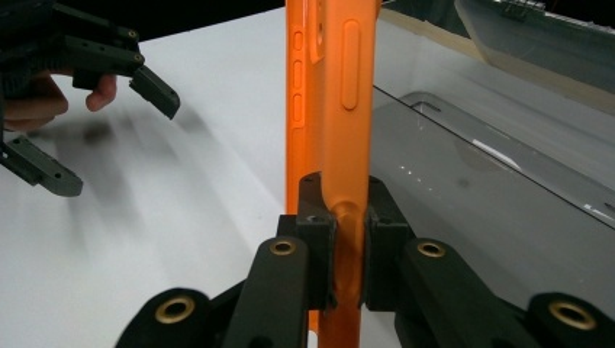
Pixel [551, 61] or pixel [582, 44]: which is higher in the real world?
pixel [582, 44]

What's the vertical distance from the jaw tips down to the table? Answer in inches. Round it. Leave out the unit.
4

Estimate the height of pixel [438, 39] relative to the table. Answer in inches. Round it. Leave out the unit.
2

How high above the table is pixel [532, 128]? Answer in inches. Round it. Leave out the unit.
0

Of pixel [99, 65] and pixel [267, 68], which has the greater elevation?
pixel [99, 65]

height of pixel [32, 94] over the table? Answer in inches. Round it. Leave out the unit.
2

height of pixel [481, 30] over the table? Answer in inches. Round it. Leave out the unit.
3

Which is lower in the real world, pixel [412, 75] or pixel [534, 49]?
pixel [412, 75]

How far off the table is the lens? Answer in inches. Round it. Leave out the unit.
7

